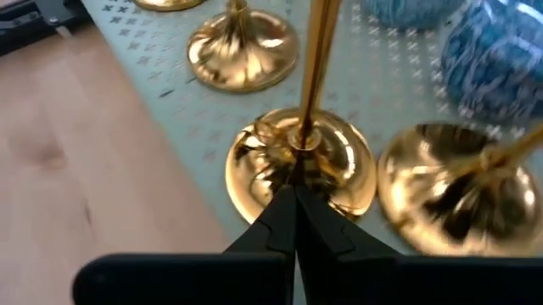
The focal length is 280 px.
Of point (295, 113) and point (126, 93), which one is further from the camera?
point (126, 93)

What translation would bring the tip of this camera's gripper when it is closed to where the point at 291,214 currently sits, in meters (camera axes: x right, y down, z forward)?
(-0.004, 0.000, -0.031)

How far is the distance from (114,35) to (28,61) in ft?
0.952

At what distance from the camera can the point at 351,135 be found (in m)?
0.124

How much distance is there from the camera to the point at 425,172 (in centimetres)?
11.2

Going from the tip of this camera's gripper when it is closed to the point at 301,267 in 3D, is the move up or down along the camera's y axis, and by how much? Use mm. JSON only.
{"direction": "down", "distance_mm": 20}

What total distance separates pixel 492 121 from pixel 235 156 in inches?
4.91

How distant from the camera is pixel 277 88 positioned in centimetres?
15.1

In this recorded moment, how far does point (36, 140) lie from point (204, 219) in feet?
0.708

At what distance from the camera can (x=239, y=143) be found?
0.129 metres

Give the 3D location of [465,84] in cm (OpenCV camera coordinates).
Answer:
(9.0, -3.1, 12.6)

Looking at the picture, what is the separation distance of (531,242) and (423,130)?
56mm

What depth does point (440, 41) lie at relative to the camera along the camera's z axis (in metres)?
0.163

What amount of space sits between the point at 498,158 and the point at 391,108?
0.053m

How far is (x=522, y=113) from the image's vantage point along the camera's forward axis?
0.118 m

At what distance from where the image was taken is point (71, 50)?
36.7cm

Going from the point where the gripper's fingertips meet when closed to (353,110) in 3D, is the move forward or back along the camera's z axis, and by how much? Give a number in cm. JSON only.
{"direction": "forward", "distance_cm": 3.3}

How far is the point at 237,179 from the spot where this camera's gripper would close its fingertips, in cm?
2.9

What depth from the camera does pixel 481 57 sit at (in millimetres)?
113

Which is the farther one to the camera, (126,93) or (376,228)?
(126,93)

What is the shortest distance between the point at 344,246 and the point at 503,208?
0.272 ft

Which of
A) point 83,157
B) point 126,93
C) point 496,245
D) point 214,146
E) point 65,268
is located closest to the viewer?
point 496,245

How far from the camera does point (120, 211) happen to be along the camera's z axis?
10.23 inches

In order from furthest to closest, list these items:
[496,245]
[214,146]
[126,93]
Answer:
[126,93]
[214,146]
[496,245]

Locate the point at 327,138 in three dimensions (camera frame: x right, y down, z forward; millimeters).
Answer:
(25, -5, 120)

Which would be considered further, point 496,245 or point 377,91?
point 377,91

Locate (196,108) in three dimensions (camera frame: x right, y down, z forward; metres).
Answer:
(-0.039, -0.022, 0.145)
